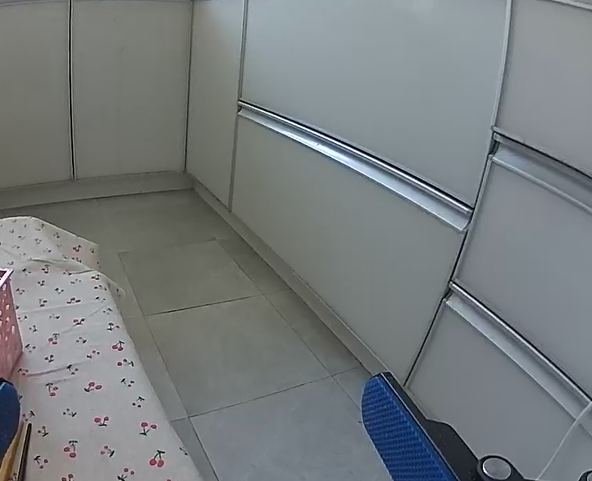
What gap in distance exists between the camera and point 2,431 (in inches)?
3.04

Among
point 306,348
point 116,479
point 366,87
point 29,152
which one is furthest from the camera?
point 29,152

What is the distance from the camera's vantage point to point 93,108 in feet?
3.911

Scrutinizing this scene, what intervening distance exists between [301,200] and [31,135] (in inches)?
34.96

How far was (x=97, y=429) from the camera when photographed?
0.311 meters

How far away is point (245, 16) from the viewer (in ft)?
3.160

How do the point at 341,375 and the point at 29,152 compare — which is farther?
the point at 29,152

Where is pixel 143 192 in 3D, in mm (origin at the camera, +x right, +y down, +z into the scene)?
(-536, -176, 1432)

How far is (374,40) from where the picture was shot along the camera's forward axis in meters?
0.639

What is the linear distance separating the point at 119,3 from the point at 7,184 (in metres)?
0.699

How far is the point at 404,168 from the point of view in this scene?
2.109ft

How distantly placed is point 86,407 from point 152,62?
1193 mm

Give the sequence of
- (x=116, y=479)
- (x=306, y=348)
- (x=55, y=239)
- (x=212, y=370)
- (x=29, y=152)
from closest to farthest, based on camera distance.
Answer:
(x=116, y=479) → (x=55, y=239) → (x=212, y=370) → (x=306, y=348) → (x=29, y=152)

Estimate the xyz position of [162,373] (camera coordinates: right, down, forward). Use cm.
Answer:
(-23.9, 24.6, 72.2)

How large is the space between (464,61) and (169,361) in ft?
2.332

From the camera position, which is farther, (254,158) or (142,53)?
(142,53)

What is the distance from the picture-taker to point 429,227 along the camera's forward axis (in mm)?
615

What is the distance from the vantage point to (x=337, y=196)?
2.600 ft

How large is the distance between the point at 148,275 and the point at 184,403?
0.423m

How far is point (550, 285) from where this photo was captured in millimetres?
449

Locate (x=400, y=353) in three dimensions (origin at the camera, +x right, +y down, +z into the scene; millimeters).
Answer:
(183, 185, 689)

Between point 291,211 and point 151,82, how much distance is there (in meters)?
0.715

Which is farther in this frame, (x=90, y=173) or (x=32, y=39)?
(x=90, y=173)
